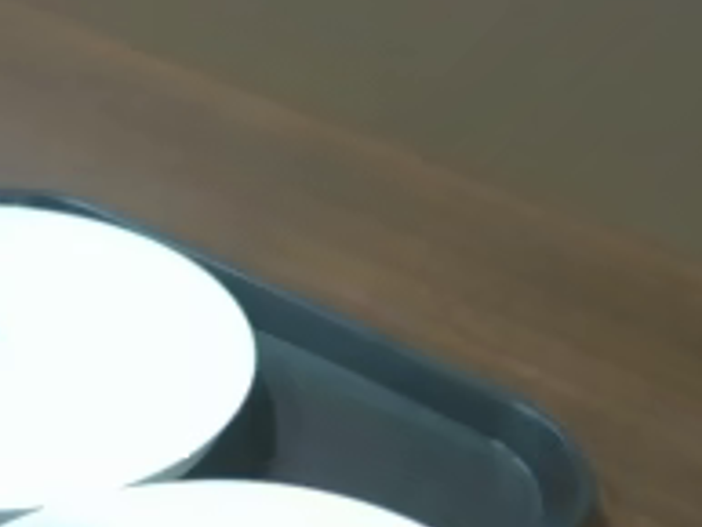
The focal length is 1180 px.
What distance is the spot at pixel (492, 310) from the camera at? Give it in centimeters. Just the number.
54.5
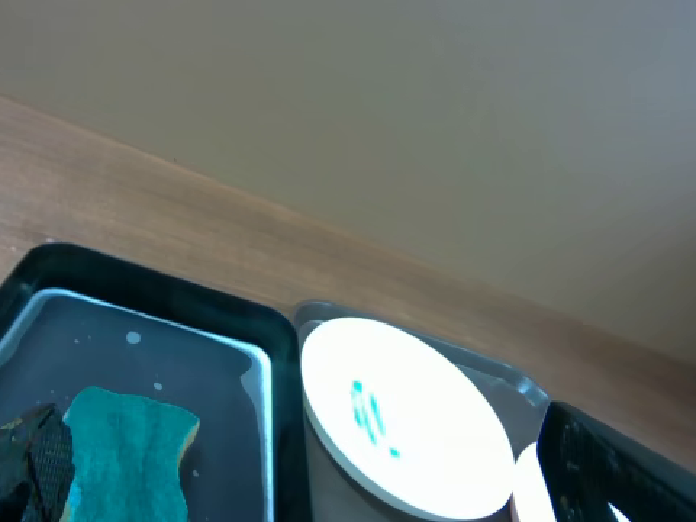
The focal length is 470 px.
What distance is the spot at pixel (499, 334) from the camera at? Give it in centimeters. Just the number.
62.1
